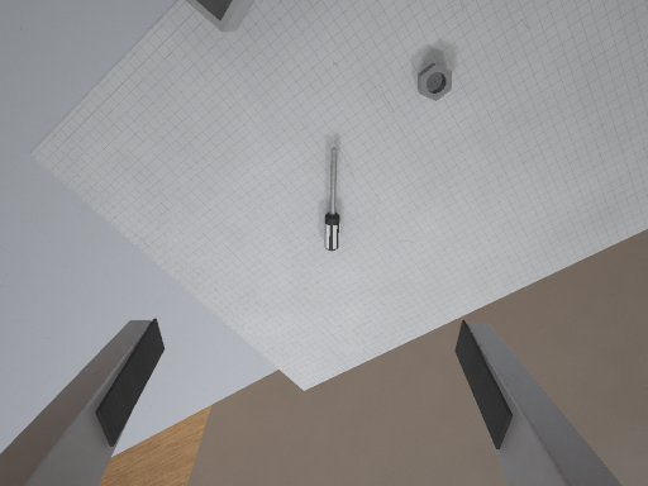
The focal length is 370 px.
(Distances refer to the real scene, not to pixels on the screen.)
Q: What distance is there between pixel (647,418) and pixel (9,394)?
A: About 93 cm
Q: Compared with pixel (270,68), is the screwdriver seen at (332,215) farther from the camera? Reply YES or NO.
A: YES
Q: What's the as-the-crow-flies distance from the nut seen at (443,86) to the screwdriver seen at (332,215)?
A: About 16 cm
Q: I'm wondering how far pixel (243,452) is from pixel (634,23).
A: About 108 cm
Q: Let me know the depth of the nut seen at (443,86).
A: About 32 cm
